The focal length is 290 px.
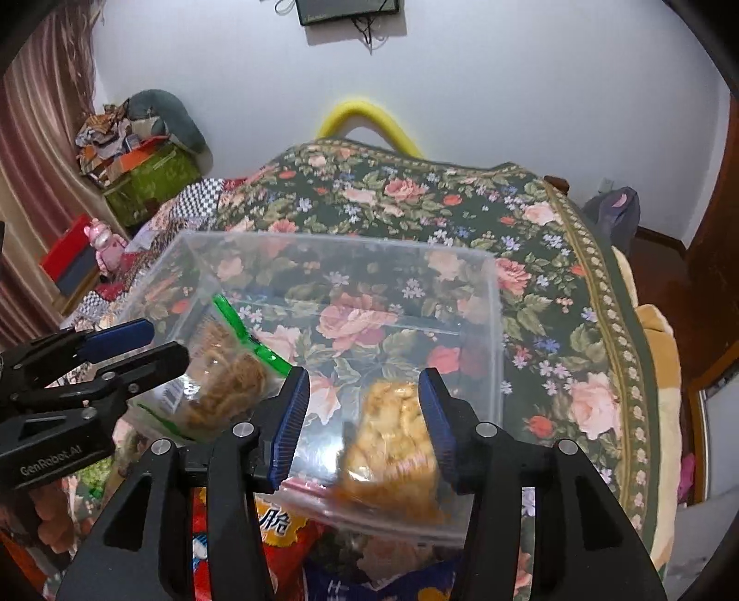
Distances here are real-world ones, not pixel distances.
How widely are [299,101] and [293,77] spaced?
0.13 metres

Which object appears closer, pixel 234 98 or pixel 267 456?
pixel 267 456

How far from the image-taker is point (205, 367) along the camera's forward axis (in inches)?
6.07

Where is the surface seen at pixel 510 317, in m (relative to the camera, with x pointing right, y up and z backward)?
(0.135, -0.010, -0.234)

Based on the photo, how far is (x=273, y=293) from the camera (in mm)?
252

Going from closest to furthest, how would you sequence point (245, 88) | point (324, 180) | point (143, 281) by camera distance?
point (143, 281) < point (324, 180) < point (245, 88)

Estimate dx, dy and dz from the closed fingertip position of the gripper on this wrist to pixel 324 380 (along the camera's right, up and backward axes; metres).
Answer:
(-0.028, -0.016, -0.072)

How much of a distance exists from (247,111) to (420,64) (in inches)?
33.22

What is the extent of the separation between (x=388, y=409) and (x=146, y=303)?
0.651 feet

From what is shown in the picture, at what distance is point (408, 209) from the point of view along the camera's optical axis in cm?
38.2

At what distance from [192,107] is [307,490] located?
5.671ft

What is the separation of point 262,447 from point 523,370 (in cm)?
19.6

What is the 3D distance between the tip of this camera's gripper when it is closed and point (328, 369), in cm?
8.1

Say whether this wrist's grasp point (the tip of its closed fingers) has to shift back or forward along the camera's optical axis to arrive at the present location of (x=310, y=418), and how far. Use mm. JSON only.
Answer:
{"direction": "forward", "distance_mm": 55}

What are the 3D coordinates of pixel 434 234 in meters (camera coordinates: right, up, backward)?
(0.088, 0.087, -0.329)

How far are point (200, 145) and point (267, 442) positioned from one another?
1708 millimetres

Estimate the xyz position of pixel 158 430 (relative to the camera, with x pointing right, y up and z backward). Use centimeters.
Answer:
(-13.0, -7.9, -13.7)

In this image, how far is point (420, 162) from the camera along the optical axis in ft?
1.61

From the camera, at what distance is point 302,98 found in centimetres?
102.6

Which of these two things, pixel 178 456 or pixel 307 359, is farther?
pixel 307 359

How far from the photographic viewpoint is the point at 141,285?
0.18 m

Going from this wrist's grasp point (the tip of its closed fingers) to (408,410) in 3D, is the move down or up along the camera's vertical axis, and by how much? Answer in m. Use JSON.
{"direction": "down", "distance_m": 0.020}

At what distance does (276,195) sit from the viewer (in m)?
0.37

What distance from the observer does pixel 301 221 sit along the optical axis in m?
0.33

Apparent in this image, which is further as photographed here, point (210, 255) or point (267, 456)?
point (210, 255)

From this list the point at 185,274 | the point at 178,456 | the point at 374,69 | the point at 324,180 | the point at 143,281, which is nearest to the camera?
the point at 178,456

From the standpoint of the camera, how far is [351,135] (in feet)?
3.75
